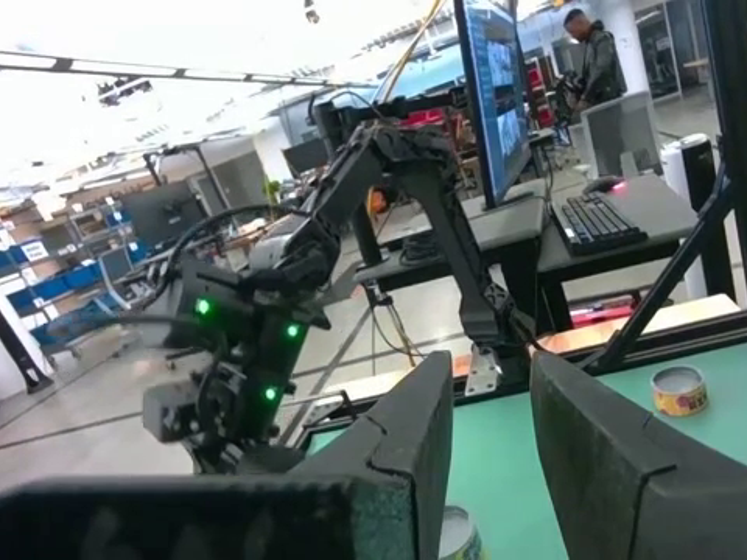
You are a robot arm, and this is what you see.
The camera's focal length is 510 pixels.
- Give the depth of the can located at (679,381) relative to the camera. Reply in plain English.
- The z-distance from the camera to the can located at (679,381) is 638 millimeters.
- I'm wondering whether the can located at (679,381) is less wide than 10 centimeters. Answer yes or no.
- Yes
